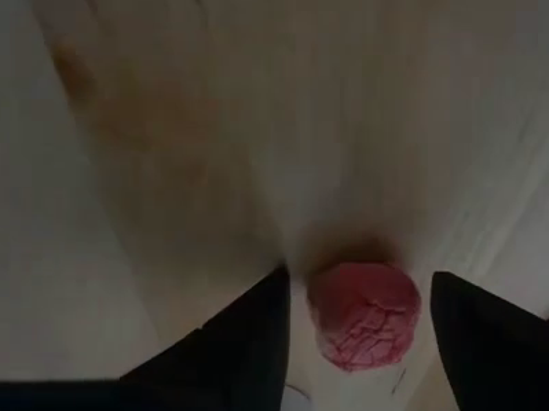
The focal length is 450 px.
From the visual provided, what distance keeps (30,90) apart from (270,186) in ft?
0.140

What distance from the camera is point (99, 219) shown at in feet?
0.299

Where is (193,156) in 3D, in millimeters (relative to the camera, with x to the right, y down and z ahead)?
(-14, -9, 82)

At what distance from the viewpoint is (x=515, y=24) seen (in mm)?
70

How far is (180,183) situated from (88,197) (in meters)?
0.017

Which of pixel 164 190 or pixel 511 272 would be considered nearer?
pixel 164 190

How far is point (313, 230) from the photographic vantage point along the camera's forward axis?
0.334 ft

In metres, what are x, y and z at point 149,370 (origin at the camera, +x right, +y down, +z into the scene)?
(-0.017, 0.023, 0.062)

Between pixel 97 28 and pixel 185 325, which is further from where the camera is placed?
pixel 185 325

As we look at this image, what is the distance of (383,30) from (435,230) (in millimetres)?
56

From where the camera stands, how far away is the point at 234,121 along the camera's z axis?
0.078 meters

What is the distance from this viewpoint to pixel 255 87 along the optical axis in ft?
0.242

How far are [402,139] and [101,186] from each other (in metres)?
0.057

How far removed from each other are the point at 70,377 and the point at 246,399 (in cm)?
9.0

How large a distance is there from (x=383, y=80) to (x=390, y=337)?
0.192 feet

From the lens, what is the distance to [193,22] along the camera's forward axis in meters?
0.065

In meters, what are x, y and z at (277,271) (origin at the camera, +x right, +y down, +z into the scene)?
(0.001, 0.016, 0.109)

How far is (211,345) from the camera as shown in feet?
0.226

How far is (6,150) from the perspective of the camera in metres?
0.077

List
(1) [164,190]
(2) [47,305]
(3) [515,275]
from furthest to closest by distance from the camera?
(3) [515,275], (2) [47,305], (1) [164,190]

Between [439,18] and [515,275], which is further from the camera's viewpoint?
[515,275]

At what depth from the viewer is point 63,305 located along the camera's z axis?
0.361 ft

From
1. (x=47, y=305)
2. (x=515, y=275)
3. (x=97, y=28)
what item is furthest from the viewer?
(x=515, y=275)
